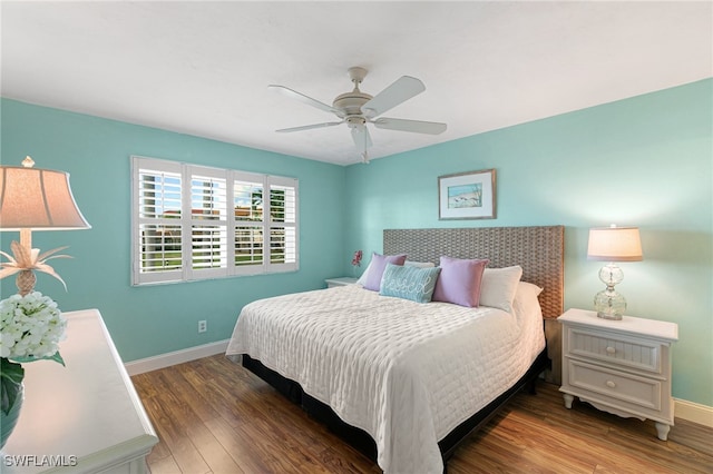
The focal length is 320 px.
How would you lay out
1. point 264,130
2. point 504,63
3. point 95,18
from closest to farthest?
1. point 95,18
2. point 504,63
3. point 264,130

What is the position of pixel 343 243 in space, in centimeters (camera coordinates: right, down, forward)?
(-21, 10, 511)

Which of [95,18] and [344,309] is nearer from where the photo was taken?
[95,18]

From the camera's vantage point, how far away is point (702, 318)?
7.57ft

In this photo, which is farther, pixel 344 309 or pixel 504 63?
pixel 344 309

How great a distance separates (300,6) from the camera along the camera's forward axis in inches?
59.3

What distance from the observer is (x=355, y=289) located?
3453 millimetres

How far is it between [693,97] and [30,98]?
511 cm

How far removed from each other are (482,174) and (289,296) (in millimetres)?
2430

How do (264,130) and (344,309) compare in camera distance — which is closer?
(344,309)

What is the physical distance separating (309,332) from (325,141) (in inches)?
93.0

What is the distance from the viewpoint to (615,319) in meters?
2.41

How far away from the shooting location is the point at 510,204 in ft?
10.8

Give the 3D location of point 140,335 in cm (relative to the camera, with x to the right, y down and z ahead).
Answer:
(-216, 99, 317)

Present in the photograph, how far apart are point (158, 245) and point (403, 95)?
291cm

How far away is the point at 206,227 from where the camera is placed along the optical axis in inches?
142

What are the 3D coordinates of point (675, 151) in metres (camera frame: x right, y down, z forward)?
(2.42, -0.65, 2.39)

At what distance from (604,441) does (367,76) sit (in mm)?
2905

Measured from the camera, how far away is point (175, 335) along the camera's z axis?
339 centimetres

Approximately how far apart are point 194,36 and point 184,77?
0.55 m

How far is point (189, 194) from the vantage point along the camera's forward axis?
11.3 feet

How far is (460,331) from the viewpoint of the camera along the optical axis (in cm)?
202

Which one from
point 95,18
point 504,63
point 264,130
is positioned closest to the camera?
point 95,18
